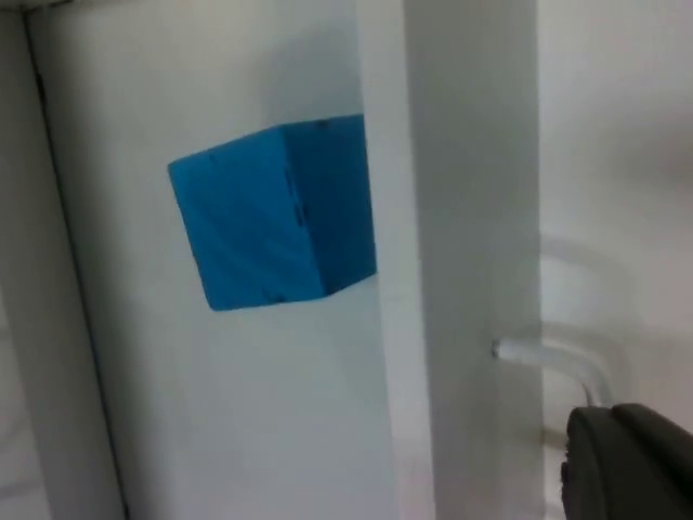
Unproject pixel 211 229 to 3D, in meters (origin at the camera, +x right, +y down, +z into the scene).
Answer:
(-0.044, -0.014, 0.212)

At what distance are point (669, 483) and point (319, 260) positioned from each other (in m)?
0.118

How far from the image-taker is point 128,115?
30.6 centimetres

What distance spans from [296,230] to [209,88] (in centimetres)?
11.7

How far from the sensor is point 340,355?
0.265 meters

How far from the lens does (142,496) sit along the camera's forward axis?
37.2 cm

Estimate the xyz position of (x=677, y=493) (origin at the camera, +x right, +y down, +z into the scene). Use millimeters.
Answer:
(43, 29, 88)

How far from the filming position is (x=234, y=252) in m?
0.208

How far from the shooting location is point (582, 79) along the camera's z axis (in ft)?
0.589

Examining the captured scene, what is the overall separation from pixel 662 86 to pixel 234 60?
16.5cm

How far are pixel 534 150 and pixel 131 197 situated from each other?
20.1cm

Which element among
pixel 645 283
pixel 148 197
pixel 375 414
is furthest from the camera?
pixel 148 197

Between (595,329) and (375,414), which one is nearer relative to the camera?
(595,329)

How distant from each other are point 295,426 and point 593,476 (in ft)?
0.670

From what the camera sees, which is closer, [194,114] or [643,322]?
[643,322]

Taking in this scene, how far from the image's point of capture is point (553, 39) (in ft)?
0.598

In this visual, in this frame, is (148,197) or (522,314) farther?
(148,197)

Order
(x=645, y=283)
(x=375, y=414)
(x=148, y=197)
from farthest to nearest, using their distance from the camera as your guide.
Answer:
(x=148, y=197)
(x=375, y=414)
(x=645, y=283)

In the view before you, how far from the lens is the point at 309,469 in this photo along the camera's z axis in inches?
11.44

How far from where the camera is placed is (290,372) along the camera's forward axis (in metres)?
0.286

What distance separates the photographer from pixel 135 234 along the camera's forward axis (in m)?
0.322

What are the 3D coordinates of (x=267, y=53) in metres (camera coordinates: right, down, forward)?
(-0.032, -0.084, 0.257)

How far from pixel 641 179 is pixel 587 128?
2.0cm
